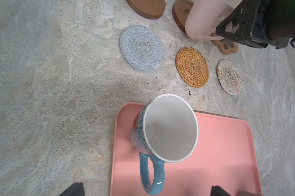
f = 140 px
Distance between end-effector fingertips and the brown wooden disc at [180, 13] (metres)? The brown wooden disc at [180, 13] is 0.428 m away.
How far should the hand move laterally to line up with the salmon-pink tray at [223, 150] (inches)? I'd say 7.7 in to the right.
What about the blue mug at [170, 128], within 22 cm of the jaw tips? Yes
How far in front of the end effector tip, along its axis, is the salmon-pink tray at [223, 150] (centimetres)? That'd be 20.6 cm.
